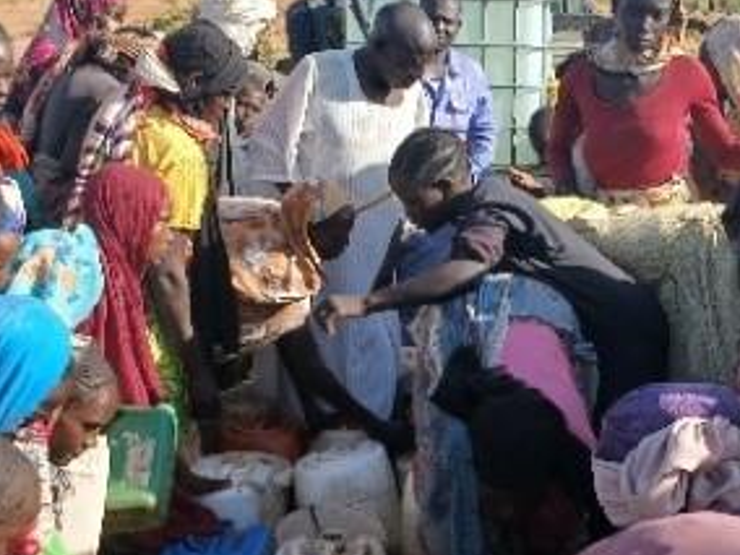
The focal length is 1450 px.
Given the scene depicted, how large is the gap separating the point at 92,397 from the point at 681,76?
3205mm

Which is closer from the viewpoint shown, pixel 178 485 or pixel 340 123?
pixel 178 485

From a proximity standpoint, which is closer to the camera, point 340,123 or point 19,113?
point 340,123

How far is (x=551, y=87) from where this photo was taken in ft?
31.0

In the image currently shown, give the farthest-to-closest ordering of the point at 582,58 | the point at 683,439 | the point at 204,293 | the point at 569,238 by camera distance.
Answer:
the point at 582,58
the point at 204,293
the point at 569,238
the point at 683,439

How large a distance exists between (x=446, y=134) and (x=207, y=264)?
114 centimetres

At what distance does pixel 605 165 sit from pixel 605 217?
1.49m

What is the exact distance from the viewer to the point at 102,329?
4.63 m

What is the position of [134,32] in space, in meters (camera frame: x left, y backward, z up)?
(1.03, -6.51, 1.08)

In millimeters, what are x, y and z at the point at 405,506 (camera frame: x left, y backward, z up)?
(-108, -4406, -697)

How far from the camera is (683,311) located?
162 inches

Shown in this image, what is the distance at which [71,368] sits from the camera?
11.7ft

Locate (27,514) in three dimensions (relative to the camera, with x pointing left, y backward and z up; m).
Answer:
(0.69, -2.97, -0.48)

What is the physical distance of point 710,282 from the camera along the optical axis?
4090mm

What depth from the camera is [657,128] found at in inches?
231

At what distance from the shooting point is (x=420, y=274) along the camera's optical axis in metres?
4.06

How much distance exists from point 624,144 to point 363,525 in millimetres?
2191

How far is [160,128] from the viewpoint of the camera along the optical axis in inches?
205

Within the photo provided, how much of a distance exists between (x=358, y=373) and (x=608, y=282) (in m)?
1.59

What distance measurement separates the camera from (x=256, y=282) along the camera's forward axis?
5.10m

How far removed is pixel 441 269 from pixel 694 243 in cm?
78

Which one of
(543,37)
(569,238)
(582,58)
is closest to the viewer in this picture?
(569,238)

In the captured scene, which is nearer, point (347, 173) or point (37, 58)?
point (347, 173)
